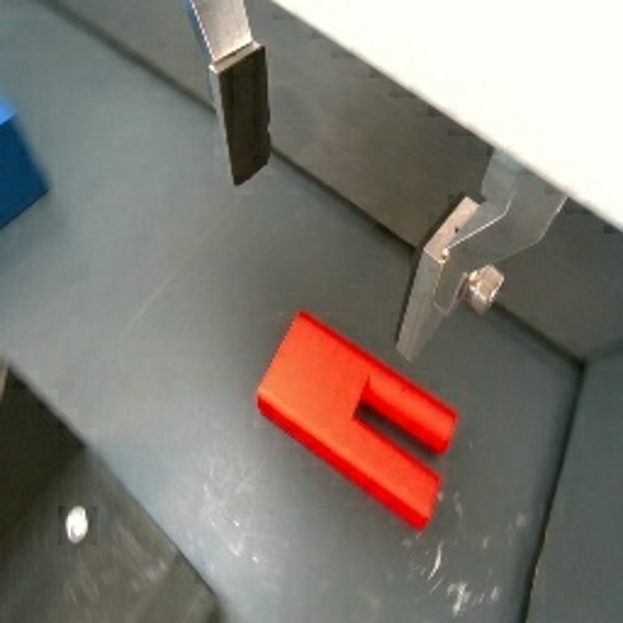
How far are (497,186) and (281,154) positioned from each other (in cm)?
23.9

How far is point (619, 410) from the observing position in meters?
0.21

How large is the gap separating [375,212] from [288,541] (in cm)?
17.8

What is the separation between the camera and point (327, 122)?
288mm

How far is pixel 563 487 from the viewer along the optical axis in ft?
0.65

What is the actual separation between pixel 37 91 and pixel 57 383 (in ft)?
0.79

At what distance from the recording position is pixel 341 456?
0.643 feet

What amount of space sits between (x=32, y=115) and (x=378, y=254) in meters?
0.31

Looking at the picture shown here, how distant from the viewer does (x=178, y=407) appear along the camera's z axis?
0.22m

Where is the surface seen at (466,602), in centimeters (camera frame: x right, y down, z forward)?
(8.0, 10.8, 18.6)

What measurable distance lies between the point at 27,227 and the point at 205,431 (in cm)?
18.6

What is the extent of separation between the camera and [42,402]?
172 millimetres

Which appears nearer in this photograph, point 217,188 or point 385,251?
point 385,251

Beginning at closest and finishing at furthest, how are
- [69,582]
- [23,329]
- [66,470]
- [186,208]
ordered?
[69,582], [66,470], [23,329], [186,208]

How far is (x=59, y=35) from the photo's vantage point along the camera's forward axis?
1.264 feet

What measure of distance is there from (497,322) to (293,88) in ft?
0.66

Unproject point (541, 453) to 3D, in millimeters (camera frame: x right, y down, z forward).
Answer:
(138, 62, 219)

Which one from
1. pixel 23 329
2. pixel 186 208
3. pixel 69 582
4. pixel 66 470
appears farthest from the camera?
pixel 186 208

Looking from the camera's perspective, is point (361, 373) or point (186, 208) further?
point (186, 208)

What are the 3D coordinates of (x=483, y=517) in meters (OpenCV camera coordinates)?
(0.096, 0.083, 0.203)

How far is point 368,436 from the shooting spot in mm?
199

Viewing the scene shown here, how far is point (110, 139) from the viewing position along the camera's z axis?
320 millimetres

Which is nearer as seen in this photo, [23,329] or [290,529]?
[290,529]
